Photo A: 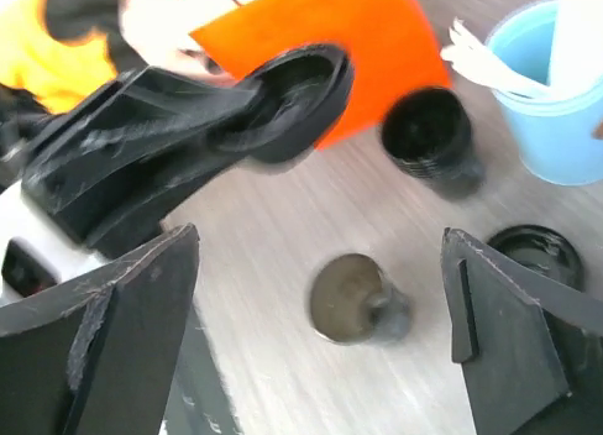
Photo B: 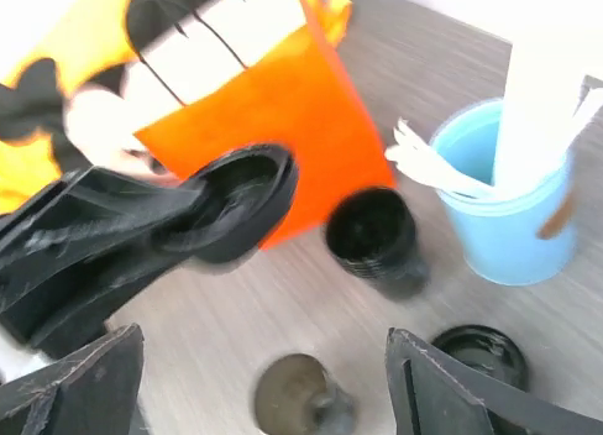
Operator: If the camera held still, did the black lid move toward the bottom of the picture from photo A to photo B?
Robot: yes
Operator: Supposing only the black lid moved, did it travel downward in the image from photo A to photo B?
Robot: yes
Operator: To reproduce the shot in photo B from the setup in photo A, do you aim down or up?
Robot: up
